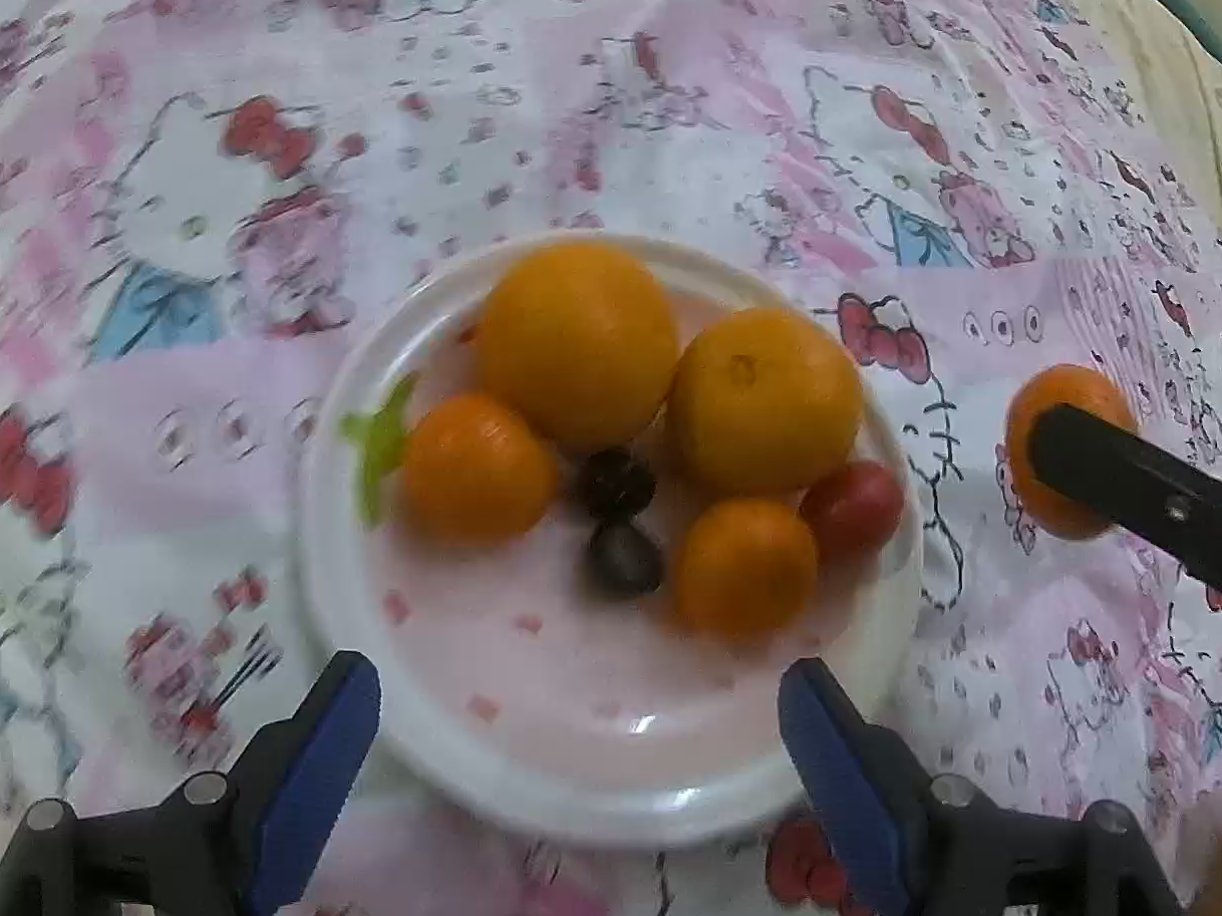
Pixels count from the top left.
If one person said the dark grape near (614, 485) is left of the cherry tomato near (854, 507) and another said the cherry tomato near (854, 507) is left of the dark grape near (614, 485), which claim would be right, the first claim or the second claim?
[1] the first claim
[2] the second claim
[1] the first claim
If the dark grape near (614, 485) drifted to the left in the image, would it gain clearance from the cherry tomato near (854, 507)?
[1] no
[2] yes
[2] yes
